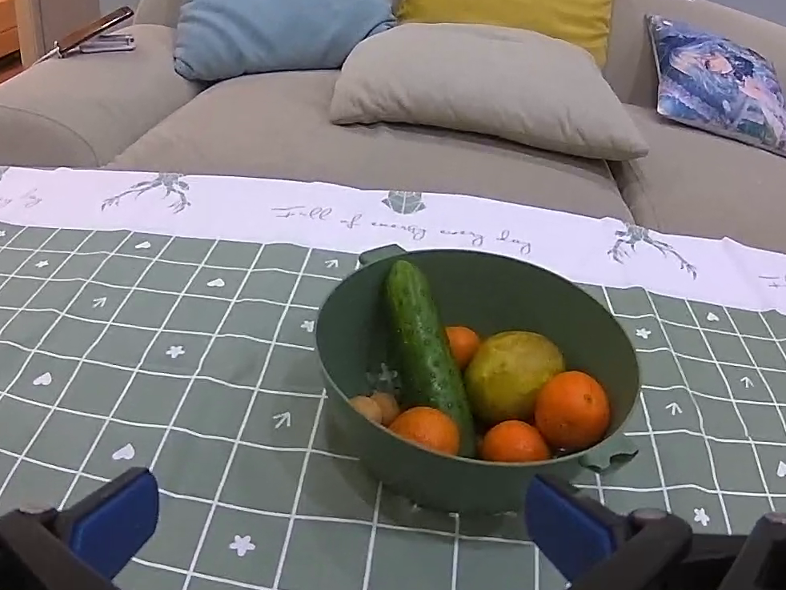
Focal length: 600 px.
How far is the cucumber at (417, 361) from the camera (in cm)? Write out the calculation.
Actual size ≈ 3.5 cm
Edges: (397, 368), (451, 352)
Size in the image = √((451 - 397)² + (368 - 352)²) = 56 px
Depth = focal length × actual size / size in the image = 600 × 3.5 / 56 = 37.5 cm
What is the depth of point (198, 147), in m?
0.784
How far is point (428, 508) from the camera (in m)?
0.343
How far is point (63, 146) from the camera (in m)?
0.780
